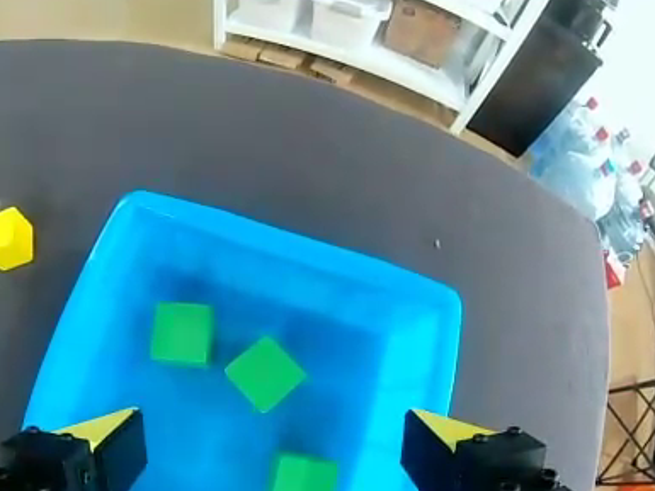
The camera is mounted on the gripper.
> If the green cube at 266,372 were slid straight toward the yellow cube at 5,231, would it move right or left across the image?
left
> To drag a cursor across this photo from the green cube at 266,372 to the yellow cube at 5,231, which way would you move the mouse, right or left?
left
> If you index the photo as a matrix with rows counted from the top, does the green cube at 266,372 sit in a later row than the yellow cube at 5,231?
yes
